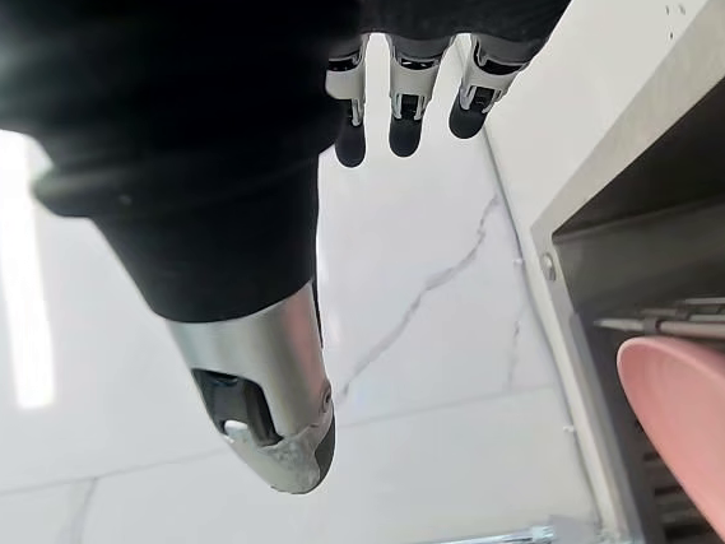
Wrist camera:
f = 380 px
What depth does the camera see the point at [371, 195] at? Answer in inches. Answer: 22.9
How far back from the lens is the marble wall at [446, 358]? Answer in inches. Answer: 19.9
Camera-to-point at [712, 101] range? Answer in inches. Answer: 5.1
